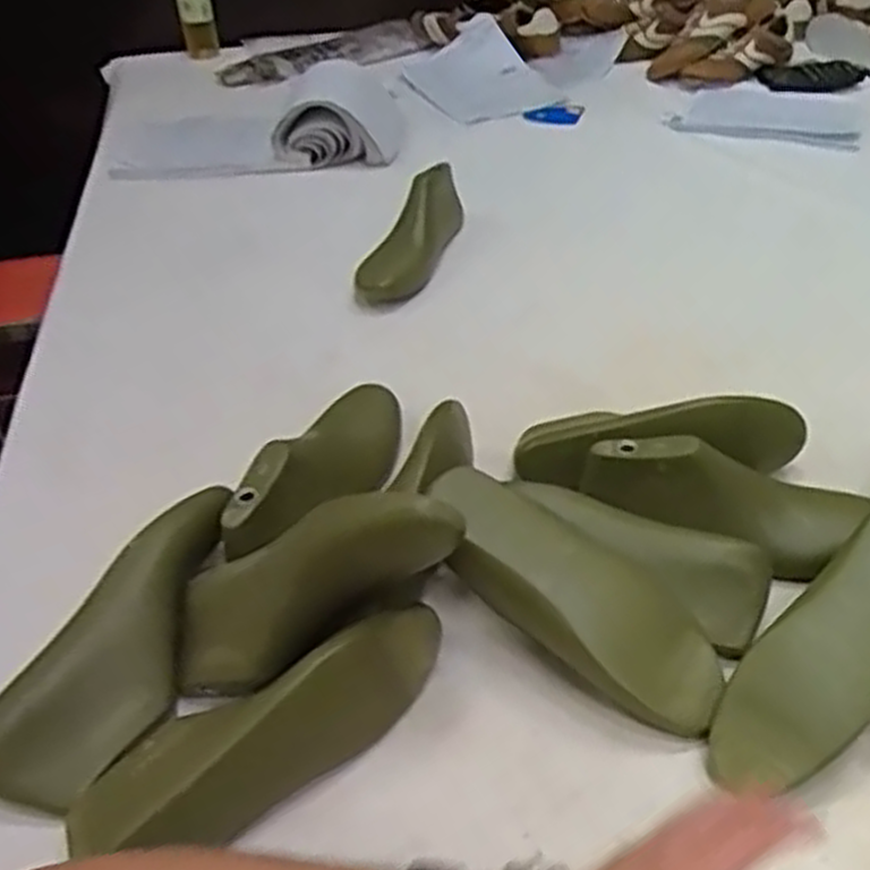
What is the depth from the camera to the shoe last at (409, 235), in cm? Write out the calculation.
Edge pixels: (450, 165), (362, 304)
True span parallel to the image plane: about 20.0 cm
Span in pixels = sqrt((450 - 362)^2 + (304 - 165)^2) = 165 px
Focal length: about 900 px
Distance = focal length * true span / span in pixels = 900 * 20.0 / 165 = 109.1 cm
